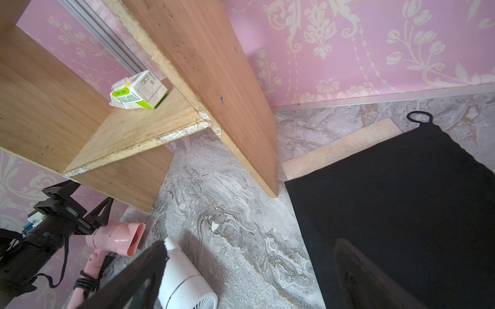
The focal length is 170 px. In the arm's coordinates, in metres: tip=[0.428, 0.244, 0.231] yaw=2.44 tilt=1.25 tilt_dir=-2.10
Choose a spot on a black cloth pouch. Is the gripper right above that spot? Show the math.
Black cloth pouch: pixel (404, 198)
Where the gripper would land: (320, 295)
Offset right in the image ≈ 0.138 m
Offset up in the image ≈ 0.091 m
Image right, in the arm's axes = (cos(yaw), sin(yaw)) = (cos(2.44), sin(2.44)) = (-0.764, 0.645)
Image up, in the arm's axes = (-sin(yaw), cos(yaw)) = (-0.645, -0.764)
Move = offset right × image right + offset up × image up = 0.138 × (-0.764, 0.645) + 0.091 × (-0.645, -0.764) = (-0.164, 0.019) m
Target = tip + move = (0.428, 0.244) + (-0.164, 0.019) = (0.264, 0.263) m
Distance to move = √((-0.164)² + 0.019²) = 0.165 m
Lined up (within 0.02 m)? 0.165 ≥ 0.02, so no
